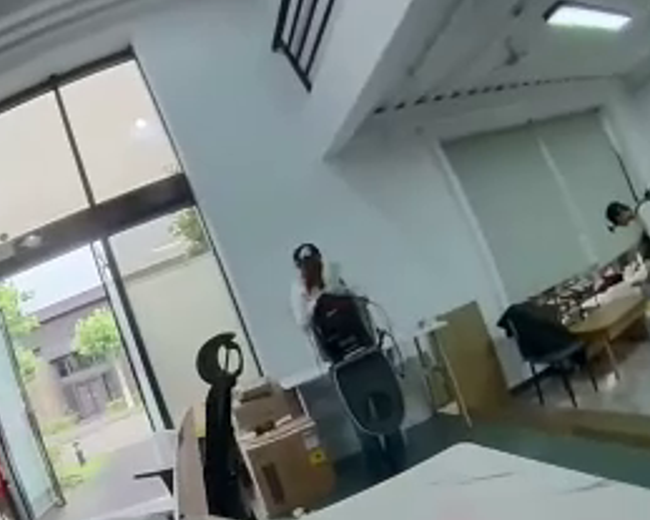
The extra depth of the point at <473, 307> over the point at <294, 430> is 1.22m.
The photo places the point at <284, 260> at a depth of 3.04m.
The camera is separated from the point at <33, 368> by 2.64m.
